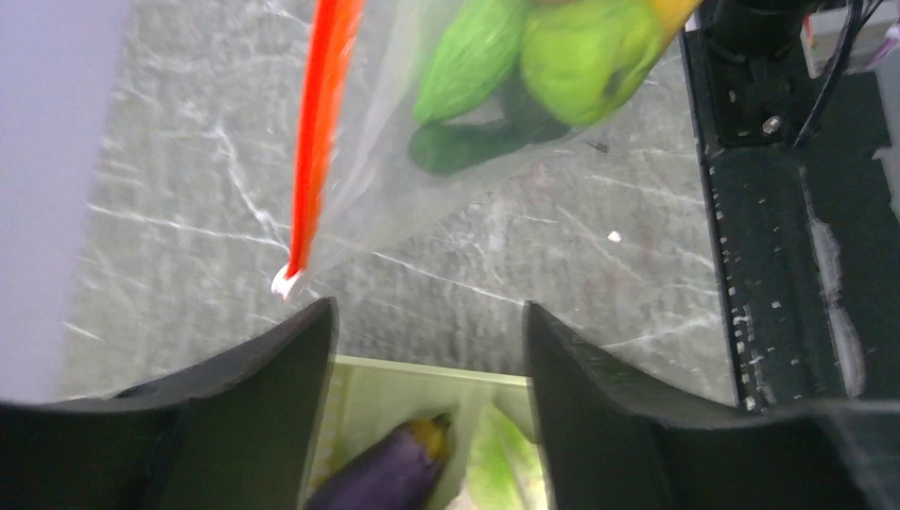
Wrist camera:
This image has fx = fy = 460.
> quick check: the purple eggplant left or right of the tool tip
Left
